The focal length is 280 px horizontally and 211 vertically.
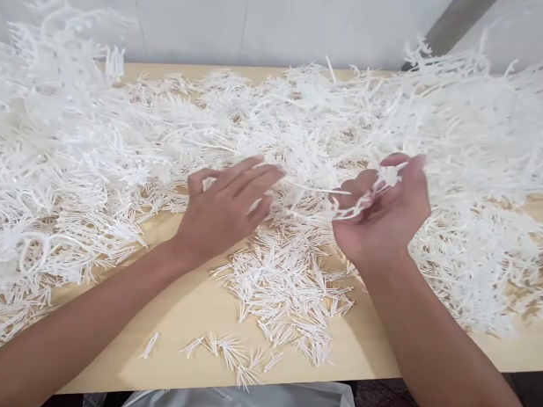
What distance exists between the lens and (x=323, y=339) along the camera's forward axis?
287 mm

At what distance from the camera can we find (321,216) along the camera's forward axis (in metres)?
0.37

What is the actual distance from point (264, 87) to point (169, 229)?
325mm

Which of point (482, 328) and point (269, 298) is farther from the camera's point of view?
point (482, 328)

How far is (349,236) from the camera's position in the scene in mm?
305

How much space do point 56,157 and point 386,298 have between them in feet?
1.18

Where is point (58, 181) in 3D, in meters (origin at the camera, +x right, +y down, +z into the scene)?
(-0.186, -0.027, 0.226)

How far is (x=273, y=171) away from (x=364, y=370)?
0.966ft

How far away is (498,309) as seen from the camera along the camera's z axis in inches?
14.04

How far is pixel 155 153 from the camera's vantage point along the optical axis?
0.997 feet

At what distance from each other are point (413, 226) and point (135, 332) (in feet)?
0.99

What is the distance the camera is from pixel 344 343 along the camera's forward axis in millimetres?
291

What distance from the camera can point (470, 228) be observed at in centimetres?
39.0

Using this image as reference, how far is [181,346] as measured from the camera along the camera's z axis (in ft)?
0.82

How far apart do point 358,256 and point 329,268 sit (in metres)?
0.06

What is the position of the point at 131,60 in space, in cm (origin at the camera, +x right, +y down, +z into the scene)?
(-23.2, -30.3, 49.0)

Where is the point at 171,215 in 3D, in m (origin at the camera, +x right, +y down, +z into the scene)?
(-0.126, 0.020, 0.339)

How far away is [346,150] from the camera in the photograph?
0.43m

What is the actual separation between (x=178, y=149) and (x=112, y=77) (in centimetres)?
10.1
